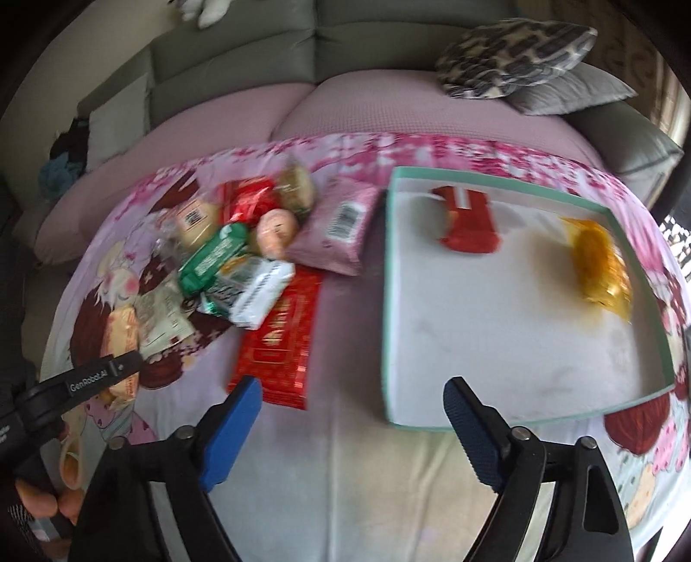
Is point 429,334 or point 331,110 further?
point 331,110

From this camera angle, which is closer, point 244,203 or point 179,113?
point 244,203

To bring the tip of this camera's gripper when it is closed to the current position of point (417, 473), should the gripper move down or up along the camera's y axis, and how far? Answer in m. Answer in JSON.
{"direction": "down", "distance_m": 0.067}

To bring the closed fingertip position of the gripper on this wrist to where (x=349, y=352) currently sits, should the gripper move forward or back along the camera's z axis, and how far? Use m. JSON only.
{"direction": "forward", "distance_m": 0.054}

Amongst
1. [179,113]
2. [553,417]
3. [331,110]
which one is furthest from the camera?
[179,113]

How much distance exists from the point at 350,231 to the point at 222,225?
0.11 m

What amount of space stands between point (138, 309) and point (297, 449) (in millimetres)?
205

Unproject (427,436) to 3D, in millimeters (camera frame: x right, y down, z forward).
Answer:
(49, 83, 148)

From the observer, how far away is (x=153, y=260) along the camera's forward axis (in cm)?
24.9

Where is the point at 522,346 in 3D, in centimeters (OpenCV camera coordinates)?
(12.8, 3.1, 16.6)

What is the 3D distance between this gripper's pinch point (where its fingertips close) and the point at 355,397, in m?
0.04

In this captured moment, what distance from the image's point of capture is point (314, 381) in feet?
0.57

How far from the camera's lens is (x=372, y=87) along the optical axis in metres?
0.46

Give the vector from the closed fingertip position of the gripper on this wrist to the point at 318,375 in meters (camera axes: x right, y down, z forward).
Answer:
(-0.023, 0.012, 0.047)

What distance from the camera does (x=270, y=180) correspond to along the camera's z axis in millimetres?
218

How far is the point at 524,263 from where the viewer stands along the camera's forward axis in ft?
0.66

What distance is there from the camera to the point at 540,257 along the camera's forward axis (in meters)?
0.20

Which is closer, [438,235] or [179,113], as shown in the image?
[438,235]

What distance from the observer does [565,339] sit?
16.3 centimetres

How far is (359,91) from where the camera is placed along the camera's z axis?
450 millimetres

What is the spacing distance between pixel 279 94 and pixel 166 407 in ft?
2.73

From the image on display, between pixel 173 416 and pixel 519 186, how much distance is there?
0.40 m

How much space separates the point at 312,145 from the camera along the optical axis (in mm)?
334

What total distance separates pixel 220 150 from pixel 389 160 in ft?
1.16

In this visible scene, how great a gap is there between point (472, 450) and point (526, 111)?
0.63 metres

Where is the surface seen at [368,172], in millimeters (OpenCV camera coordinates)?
(21, -155, 283)

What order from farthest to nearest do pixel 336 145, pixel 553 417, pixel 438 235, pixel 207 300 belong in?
pixel 336 145 > pixel 438 235 > pixel 207 300 > pixel 553 417
